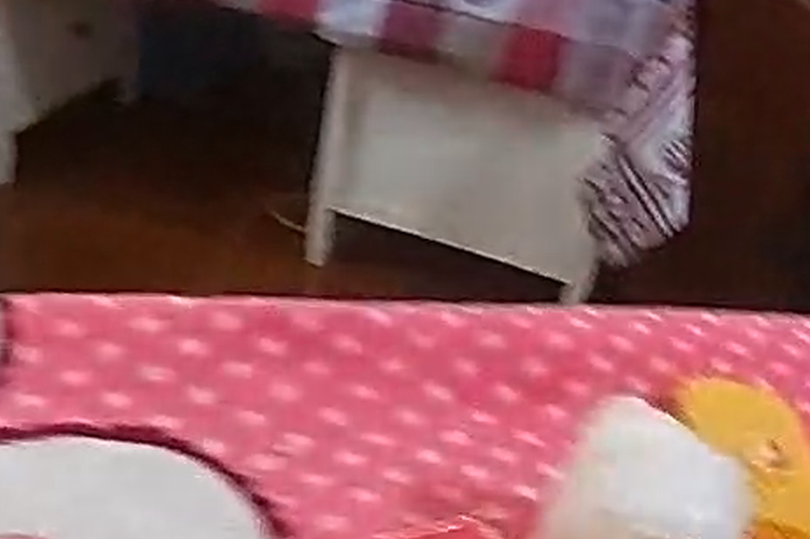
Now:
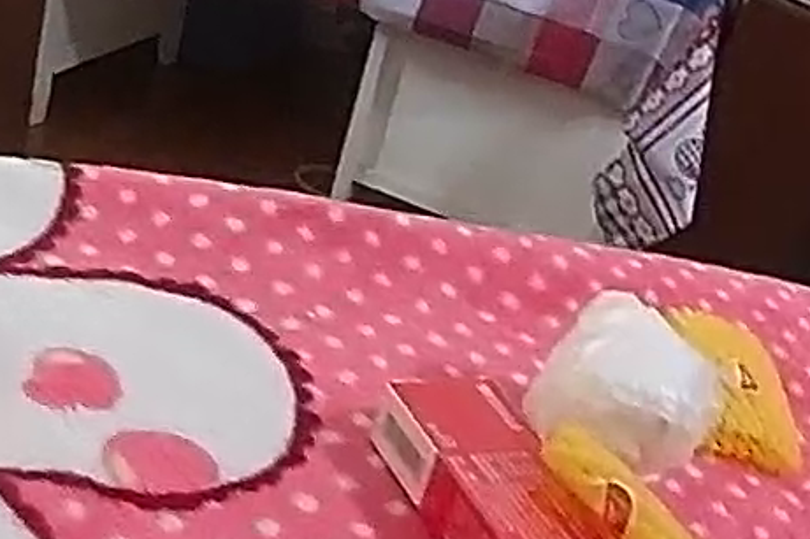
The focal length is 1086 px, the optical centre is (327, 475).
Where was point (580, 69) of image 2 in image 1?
[552, 72]
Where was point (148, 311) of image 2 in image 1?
[102, 471]
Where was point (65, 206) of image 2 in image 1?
[1, 351]
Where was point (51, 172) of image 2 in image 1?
out of view
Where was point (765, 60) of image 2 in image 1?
[743, 46]
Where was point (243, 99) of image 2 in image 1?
[209, 127]
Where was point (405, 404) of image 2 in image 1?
out of view
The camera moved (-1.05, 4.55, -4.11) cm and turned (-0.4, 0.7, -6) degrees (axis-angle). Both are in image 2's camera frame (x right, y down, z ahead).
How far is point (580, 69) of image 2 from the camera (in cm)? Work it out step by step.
Match in image 1: (552, 72)
Lens distortion: too large to triangulate
Depth: about 123.9 cm
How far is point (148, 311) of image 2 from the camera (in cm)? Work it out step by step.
Match in image 1: (102, 471)
Lens distortion: small
Without the rotation = (102, 471) rotated by (0.4, -0.7, 6) degrees = (90, 439)
Parallax in y = 439 - 311 = 128 px
Pixels from centre = 439 - 475 = -36 px
Depth = (focal length * move down - pixels from centre * move ahead) / parallax = (1086 * 4.55 - (-36) * (-4.11)) / 128 = (4941.3 - 147.96) / 128 = 4793.34 / 128 = 37.4 cm
